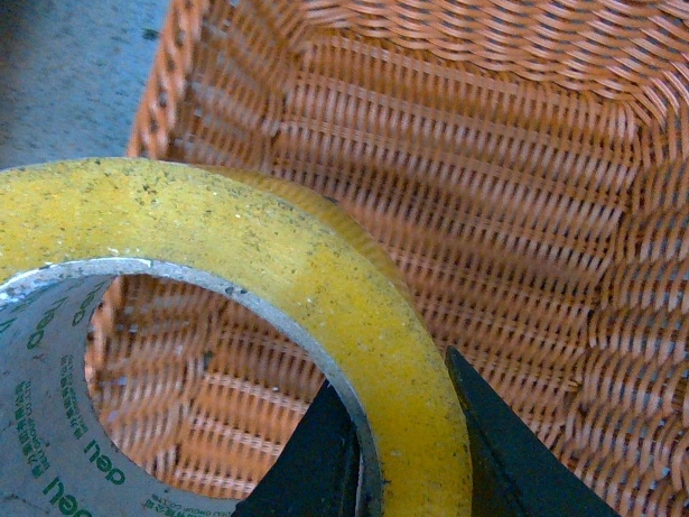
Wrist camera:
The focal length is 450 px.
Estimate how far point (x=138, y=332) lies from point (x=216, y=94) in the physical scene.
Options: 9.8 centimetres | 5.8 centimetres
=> 9.8 centimetres
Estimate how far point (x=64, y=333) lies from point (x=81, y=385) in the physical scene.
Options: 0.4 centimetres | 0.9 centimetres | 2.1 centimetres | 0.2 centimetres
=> 2.1 centimetres
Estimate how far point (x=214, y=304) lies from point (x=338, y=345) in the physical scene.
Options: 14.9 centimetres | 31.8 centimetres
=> 14.9 centimetres
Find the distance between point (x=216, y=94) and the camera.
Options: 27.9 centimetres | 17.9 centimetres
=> 17.9 centimetres
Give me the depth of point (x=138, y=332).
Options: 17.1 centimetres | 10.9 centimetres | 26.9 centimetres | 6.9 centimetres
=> 17.1 centimetres
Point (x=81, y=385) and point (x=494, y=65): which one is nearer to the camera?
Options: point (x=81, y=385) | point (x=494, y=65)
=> point (x=81, y=385)
